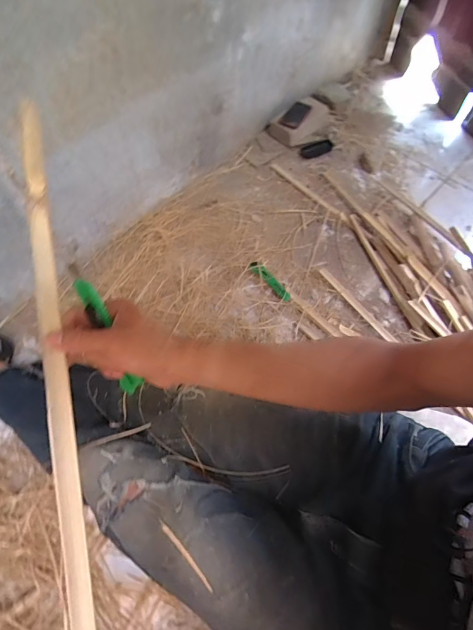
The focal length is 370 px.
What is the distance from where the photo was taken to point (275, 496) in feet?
1.69

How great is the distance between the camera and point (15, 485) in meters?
0.79

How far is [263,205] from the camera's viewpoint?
3.805ft

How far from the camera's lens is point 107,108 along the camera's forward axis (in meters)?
0.87

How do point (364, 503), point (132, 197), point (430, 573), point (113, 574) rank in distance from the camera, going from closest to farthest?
point (430, 573) < point (364, 503) < point (113, 574) < point (132, 197)

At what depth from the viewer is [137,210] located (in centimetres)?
109.2

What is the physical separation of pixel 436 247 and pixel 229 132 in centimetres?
73.8

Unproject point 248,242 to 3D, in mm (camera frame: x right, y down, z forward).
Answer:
(34, -211, 1076)

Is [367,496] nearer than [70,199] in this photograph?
Yes

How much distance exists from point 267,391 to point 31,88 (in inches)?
29.12

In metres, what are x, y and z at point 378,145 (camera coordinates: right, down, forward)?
(0.497, -0.591, 1.292)

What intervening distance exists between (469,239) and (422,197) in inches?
7.51

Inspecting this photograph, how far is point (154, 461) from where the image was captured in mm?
552

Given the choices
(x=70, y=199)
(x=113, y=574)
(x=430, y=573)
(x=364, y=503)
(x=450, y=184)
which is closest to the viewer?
(x=430, y=573)

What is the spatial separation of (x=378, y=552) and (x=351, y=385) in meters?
0.18

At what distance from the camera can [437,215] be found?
3.710 feet

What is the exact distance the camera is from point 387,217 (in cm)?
111.5

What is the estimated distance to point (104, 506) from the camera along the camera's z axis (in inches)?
20.28

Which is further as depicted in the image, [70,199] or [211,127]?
[211,127]

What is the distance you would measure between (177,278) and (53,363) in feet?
2.18

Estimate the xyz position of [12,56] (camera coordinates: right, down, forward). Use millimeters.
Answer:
(-405, -467, 671)

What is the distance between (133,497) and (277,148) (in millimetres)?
1166

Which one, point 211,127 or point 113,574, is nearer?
point 113,574
